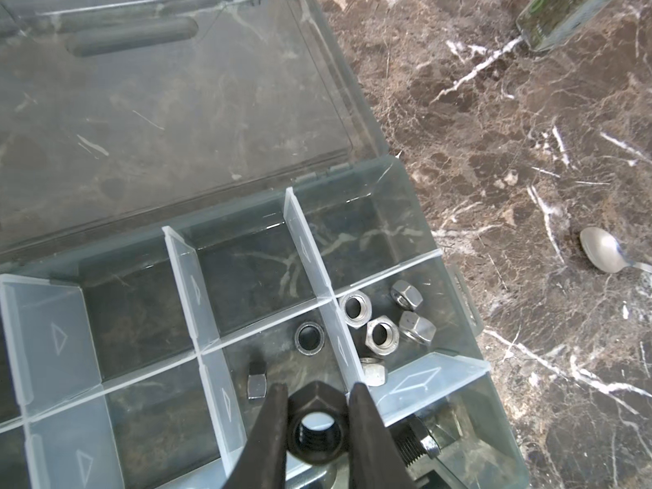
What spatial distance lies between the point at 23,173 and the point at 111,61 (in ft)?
0.333

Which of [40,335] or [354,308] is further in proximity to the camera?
[354,308]

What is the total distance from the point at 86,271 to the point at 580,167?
41.7cm

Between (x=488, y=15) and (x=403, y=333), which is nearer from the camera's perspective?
(x=403, y=333)

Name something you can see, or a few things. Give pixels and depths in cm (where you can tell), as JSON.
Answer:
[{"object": "black hex nut", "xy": [315, 423]}, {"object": "small nut", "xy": [256, 385], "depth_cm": 16.4}, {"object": "black ring", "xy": [309, 338]}]

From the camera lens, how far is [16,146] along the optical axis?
0.186 meters

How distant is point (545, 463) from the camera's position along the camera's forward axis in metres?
0.211

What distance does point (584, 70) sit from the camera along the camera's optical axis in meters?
0.302

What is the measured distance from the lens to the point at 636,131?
29.7 cm

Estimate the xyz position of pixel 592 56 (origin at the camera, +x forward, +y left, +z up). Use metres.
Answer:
(0.309, -0.291, 0.192)

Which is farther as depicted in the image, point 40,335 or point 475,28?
point 475,28

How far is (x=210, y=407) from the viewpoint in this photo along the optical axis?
0.127m

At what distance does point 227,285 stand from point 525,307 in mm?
239

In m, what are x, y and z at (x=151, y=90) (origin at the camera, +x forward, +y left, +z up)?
(0.211, 0.138, 0.113)

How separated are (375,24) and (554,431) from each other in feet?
1.183

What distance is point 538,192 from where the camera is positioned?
26.0cm

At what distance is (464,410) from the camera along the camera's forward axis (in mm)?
196

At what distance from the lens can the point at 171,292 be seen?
18.6 centimetres
